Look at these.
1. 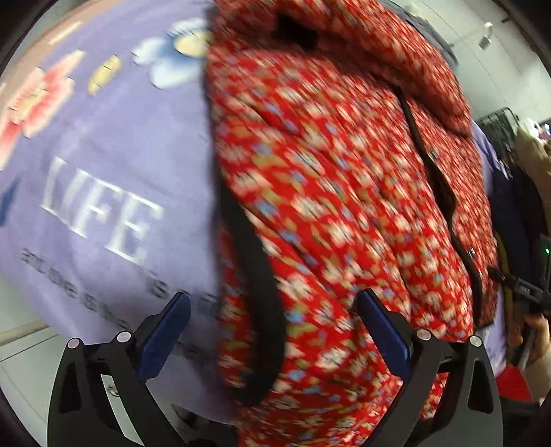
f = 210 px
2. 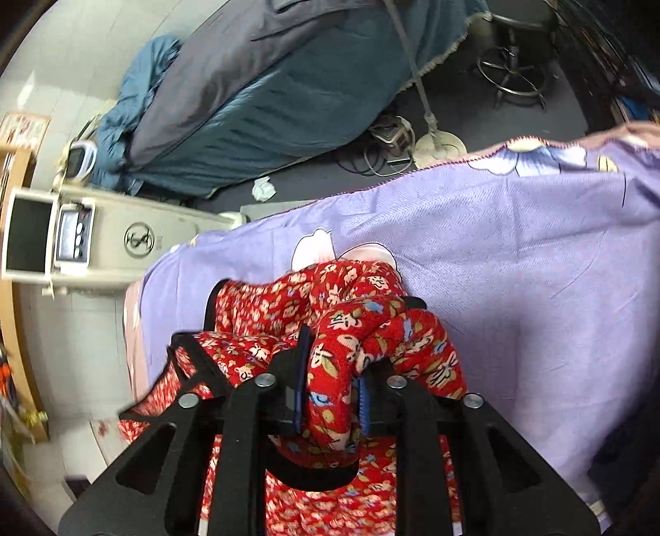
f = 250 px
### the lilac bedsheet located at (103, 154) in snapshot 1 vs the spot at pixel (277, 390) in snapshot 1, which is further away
the lilac bedsheet located at (103, 154) in snapshot 1

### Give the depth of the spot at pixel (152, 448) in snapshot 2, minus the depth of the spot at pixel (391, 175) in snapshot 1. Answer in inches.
-4.2 inches

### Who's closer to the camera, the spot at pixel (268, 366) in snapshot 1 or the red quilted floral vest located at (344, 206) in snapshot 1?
the spot at pixel (268, 366) in snapshot 1

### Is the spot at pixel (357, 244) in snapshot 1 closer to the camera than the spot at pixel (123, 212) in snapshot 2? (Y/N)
Y

